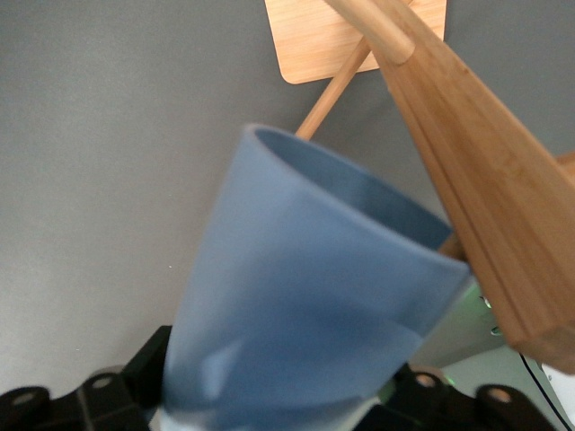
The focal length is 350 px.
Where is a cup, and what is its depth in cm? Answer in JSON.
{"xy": [320, 285], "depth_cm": 8.3}
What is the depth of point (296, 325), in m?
0.089
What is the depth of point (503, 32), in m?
0.331
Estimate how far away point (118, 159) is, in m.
0.435
